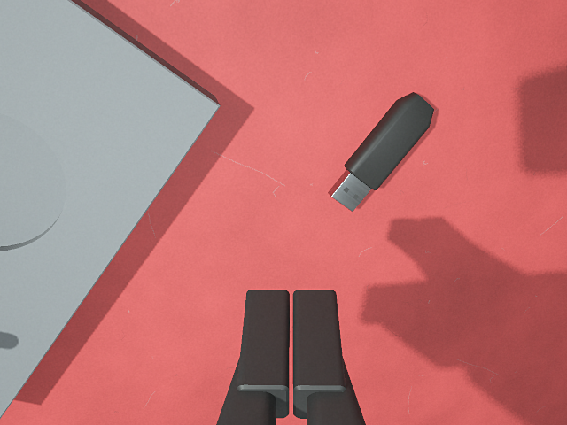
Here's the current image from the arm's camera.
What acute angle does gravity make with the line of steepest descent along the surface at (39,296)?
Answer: 90 degrees
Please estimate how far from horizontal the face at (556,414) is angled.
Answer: 0 degrees
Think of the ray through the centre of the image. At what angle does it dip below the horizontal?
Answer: 63 degrees
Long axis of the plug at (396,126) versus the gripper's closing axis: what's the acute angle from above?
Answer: 51 degrees
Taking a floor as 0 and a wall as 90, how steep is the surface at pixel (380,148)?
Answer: 1 degree
